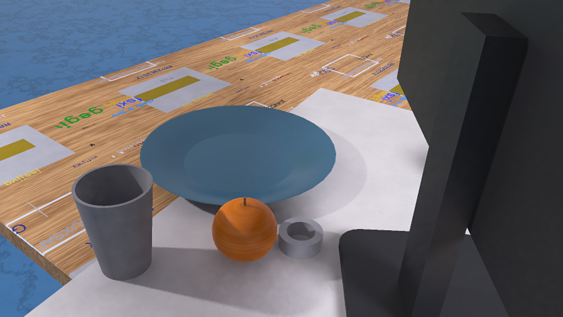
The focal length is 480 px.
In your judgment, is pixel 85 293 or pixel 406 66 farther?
pixel 406 66

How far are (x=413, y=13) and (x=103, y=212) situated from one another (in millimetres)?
412

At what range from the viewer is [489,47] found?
0.304 metres

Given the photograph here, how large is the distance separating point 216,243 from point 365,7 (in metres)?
1.138

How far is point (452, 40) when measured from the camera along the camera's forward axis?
438 millimetres

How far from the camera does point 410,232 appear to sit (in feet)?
1.473

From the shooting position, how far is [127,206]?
17.12 inches

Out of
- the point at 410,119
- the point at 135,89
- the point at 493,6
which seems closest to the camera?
the point at 493,6

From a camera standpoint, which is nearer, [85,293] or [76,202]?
[76,202]

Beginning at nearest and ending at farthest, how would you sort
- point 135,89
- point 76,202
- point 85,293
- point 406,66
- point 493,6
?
point 493,6 < point 76,202 < point 85,293 < point 406,66 < point 135,89

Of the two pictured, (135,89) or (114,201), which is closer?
(114,201)

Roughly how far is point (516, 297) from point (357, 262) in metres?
0.221

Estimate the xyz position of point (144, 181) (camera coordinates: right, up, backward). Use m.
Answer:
(-0.136, -0.023, -0.483)

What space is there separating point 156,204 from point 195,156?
112mm

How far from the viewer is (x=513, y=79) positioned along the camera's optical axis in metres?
0.314

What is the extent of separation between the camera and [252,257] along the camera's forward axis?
0.493m

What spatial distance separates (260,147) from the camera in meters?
0.716

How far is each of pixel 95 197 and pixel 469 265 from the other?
1.292ft

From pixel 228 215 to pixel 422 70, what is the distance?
26.1cm

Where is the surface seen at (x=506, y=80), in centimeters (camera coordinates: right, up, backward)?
(14.7, 5.1, -31.5)

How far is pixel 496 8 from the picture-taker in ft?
1.143

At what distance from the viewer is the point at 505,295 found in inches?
12.39

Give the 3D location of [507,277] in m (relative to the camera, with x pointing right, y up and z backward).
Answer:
(0.146, -0.077, -0.313)
